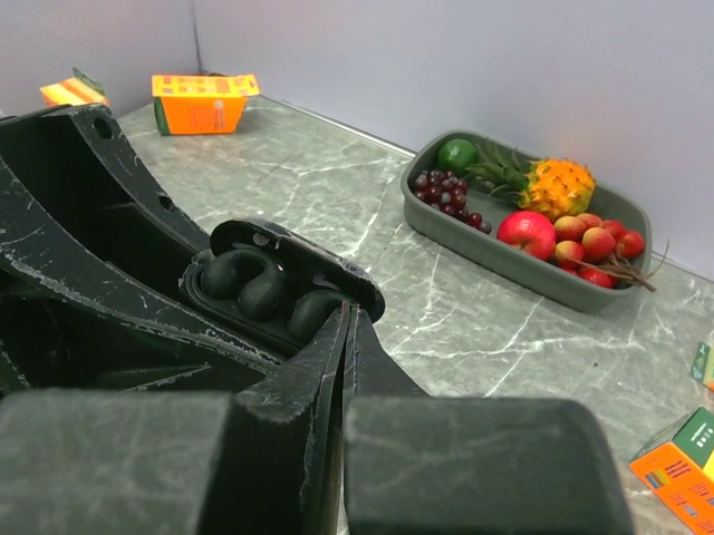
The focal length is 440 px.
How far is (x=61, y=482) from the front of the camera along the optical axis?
0.099 ft

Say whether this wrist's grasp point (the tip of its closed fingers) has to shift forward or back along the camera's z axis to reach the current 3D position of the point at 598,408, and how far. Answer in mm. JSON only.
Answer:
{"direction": "forward", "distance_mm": 341}

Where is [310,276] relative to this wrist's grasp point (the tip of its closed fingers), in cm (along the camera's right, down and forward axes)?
(-1.4, -1.4, 0.5)

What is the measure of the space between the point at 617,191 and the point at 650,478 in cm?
43.8

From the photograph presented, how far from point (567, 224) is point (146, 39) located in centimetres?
76.0

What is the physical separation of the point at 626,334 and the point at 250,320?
1.904 ft

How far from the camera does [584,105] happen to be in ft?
2.106

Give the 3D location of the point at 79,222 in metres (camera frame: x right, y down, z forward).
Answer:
(-0.095, -0.014, 0.144)

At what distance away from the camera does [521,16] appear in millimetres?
607

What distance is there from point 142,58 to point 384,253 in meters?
0.570

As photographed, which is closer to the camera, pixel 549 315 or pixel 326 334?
pixel 326 334

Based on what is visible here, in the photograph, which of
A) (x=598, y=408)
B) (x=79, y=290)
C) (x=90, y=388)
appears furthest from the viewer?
(x=598, y=408)

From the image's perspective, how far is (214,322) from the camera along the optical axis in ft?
0.459

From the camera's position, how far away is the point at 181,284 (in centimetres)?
14.4

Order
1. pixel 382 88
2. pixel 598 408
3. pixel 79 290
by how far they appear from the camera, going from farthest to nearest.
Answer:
pixel 382 88, pixel 598 408, pixel 79 290

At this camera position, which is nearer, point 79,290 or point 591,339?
point 79,290

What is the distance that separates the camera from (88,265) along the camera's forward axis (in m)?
0.121

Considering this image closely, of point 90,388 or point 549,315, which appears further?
point 549,315

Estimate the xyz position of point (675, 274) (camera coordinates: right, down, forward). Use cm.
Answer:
(48.4, 1.5, 67.8)

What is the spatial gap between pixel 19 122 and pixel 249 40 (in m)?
0.800

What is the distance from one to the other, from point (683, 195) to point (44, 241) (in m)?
0.788

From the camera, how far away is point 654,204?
2.243 ft

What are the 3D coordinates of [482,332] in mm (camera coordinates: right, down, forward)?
(144, 83, 538)

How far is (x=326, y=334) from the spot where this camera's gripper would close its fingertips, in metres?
0.032

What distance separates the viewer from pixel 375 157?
766 millimetres

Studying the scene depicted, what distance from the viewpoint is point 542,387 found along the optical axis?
0.498m

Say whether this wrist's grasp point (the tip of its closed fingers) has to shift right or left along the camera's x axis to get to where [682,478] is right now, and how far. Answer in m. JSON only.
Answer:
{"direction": "right", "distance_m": 0.297}
